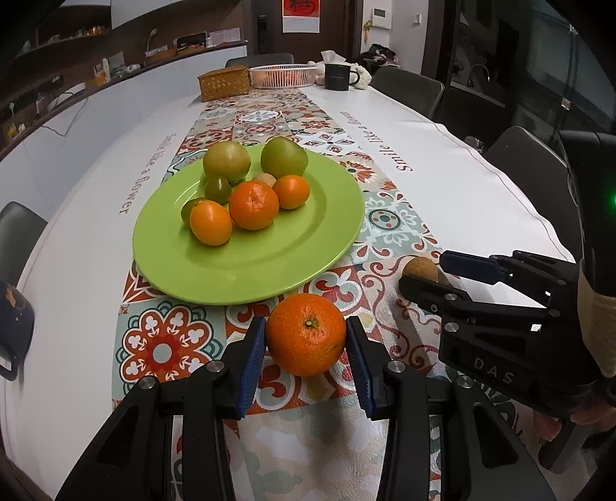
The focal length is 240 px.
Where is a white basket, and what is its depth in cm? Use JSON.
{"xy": [274, 75], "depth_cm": 59.8}
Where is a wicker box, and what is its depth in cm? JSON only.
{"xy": [227, 82], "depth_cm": 55.9}
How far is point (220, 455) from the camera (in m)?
0.041
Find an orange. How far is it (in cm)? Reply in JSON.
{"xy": [304, 329], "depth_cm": 9.7}
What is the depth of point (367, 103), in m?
0.529
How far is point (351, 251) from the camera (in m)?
0.191
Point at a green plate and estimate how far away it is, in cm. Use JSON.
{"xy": [257, 265], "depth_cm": 16.8}
